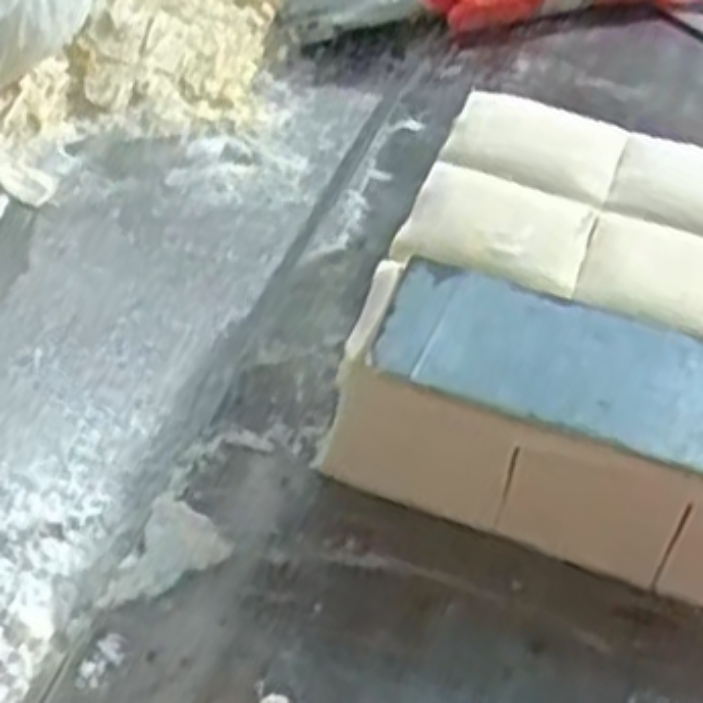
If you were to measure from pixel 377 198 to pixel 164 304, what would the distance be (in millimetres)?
156

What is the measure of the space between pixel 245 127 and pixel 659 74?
0.960ft

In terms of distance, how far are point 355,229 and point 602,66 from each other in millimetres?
249

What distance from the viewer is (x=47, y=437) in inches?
28.27

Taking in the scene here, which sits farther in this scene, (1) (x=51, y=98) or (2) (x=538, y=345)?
(1) (x=51, y=98)

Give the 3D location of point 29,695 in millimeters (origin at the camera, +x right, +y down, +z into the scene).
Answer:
(-147, 156, 611)

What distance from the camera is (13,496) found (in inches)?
27.13

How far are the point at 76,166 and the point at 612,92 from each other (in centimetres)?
37.1

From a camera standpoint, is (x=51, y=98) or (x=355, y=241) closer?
(x=355, y=241)

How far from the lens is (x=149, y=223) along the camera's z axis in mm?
842

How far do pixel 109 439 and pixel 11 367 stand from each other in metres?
0.08

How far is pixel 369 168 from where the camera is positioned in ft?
2.80

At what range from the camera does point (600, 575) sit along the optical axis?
0.66 meters

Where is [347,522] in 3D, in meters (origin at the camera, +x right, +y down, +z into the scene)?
(-0.002, 0.084, 0.665)

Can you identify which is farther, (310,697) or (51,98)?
(51,98)

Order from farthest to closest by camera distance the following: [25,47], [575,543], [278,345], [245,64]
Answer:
[245,64] → [25,47] → [278,345] → [575,543]

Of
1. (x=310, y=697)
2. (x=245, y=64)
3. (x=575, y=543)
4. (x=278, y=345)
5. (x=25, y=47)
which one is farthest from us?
(x=245, y=64)

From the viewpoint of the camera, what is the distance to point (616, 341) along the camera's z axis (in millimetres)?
641

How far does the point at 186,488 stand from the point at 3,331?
172mm

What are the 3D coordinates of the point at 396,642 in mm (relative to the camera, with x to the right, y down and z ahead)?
(20, 134, 624)

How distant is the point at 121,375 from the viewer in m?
0.75

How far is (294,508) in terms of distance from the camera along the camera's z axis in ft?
2.18

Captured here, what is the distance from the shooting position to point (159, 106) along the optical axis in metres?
0.91
